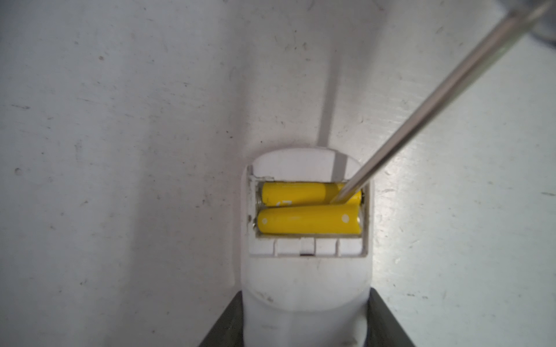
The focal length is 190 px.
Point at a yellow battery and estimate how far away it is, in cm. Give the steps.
Position in the image: (325, 218)
Endpoints: (257, 219), (358, 219)
Span in the image = 358 - 257 = 101 px
True span ≈ 3.9 cm
Depth = focal length * true span / span in the image = 190 * 3.9 / 101 = 7.3 cm
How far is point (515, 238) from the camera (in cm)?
9.6
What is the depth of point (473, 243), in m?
0.10
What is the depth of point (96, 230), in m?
0.10
